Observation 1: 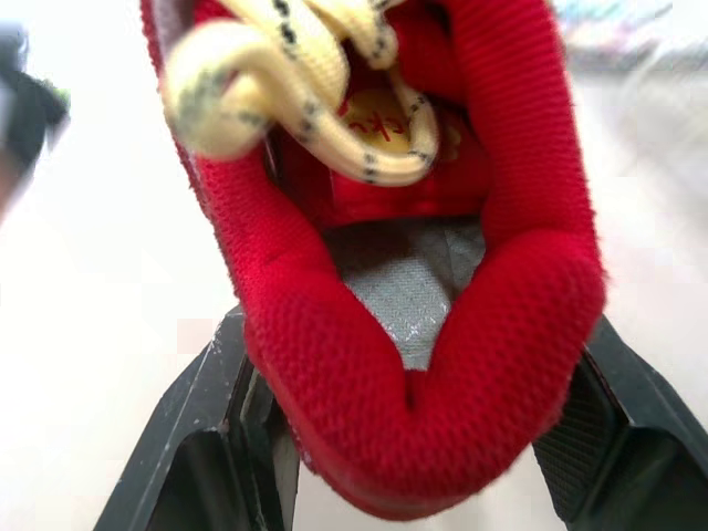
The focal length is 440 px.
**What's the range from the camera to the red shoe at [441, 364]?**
Around 2.3 in

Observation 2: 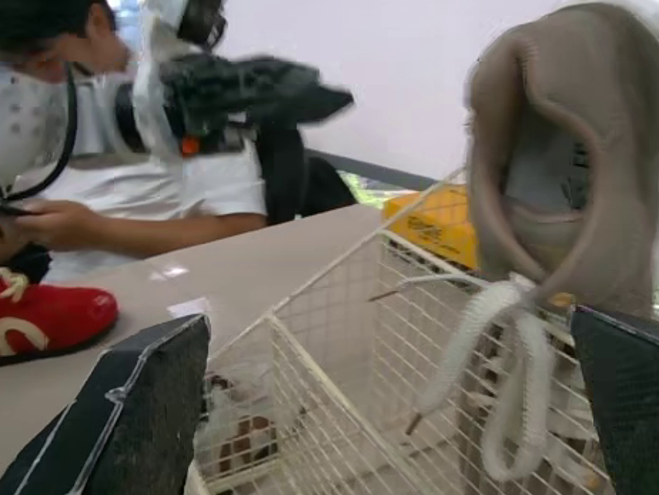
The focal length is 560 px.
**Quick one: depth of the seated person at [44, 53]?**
Around 36.2 in

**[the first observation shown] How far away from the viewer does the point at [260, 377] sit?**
Around 2.7 in

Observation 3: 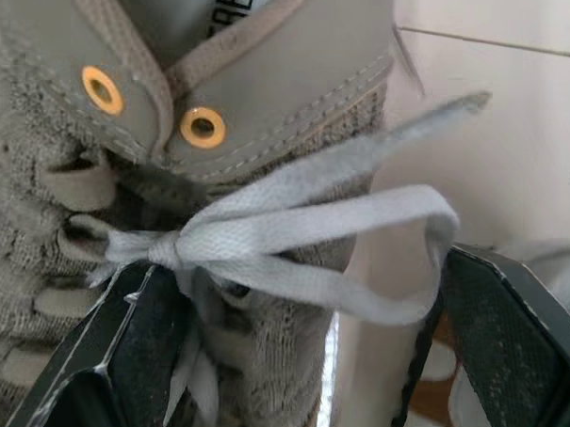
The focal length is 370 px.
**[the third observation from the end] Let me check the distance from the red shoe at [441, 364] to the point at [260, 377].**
Around 1.1 in

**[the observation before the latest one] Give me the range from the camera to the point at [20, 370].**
Around 19.4 in

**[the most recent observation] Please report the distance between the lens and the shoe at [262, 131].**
Around 2.7 in

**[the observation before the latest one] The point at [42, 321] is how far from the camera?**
Around 19.8 in

